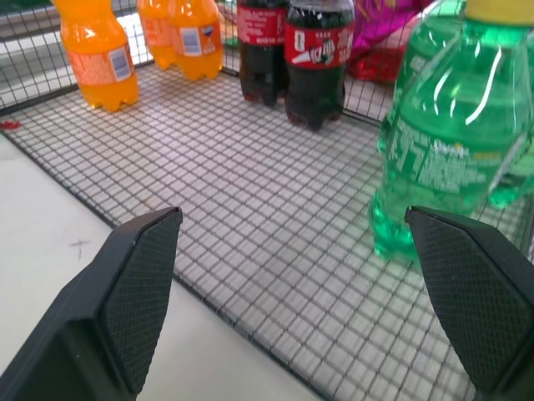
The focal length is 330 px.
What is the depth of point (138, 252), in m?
0.071
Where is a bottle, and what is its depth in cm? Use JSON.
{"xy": [319, 27], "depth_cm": 27.1}
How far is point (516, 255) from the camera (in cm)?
6.9
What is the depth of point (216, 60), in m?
0.422
